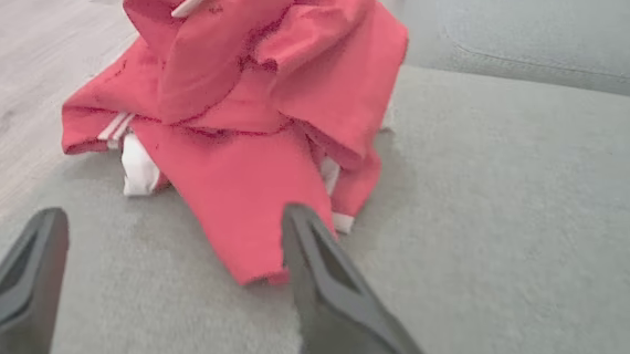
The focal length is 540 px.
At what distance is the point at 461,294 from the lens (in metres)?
0.269

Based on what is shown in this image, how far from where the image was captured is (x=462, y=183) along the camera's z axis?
342 millimetres

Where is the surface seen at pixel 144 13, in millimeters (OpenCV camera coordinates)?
(-87, -86, 270)

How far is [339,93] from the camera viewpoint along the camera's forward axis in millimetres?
285

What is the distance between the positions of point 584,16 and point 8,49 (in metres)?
1.285

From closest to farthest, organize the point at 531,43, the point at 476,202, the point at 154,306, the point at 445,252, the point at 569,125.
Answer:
the point at 154,306, the point at 445,252, the point at 476,202, the point at 569,125, the point at 531,43

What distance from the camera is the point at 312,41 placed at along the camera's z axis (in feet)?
0.860

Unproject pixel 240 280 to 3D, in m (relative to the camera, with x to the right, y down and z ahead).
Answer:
(-0.033, 0.046, 0.242)

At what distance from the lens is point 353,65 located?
29.8 cm

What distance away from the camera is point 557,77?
0.648 meters

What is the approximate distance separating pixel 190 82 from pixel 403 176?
14.5 cm

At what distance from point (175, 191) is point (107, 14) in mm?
1501

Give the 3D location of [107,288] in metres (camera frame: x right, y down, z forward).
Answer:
(-0.098, 0.054, 0.246)

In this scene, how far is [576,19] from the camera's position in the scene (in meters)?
0.707

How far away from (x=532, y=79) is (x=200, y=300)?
1.706 feet

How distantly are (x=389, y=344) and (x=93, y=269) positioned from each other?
216mm

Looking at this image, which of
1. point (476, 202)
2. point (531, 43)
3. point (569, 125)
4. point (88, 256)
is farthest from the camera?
point (531, 43)

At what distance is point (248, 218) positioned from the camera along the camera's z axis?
252mm

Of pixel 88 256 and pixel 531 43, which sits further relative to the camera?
pixel 531 43

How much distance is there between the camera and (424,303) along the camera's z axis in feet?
0.858

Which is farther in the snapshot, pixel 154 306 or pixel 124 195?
pixel 124 195

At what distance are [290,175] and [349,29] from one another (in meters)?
0.086

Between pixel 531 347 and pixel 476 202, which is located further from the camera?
pixel 476 202
